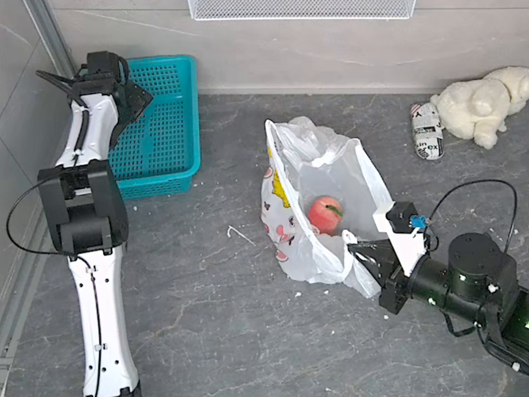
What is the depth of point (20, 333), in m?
0.877
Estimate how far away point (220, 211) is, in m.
1.027
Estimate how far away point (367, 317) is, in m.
0.884
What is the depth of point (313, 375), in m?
0.824
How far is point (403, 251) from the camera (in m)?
0.632
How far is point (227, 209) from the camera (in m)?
1.029
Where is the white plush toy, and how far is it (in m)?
(473, 109), 1.060 m
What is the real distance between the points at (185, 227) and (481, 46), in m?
0.779
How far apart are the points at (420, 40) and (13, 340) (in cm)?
101.3
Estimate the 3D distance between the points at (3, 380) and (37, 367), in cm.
5.4
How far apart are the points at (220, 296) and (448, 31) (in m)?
0.752
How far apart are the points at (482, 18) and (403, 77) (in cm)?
23.0
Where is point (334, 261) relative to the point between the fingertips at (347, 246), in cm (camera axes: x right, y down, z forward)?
-1.6, 3.0, 2.8
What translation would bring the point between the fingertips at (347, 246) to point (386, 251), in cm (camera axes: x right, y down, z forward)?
4.0, -1.2, -8.5
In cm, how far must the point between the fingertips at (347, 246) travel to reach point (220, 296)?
31.3
